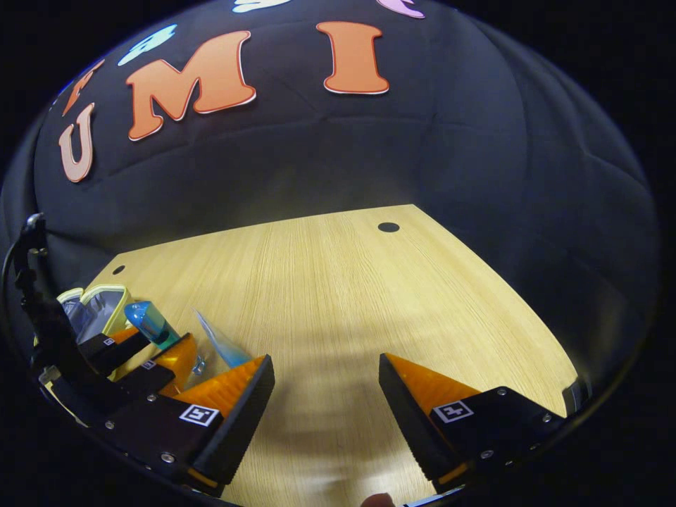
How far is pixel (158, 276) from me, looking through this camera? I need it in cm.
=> Its depth is about 42.9 cm.
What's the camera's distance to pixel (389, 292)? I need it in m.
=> It's about 0.341 m away.
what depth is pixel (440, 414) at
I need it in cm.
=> The depth is 6.4 cm.
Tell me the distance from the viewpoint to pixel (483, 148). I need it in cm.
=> It's about 50.6 cm away.
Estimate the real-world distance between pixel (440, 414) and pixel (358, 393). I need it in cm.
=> They're about 17.2 cm apart.
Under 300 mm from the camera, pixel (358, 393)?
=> yep
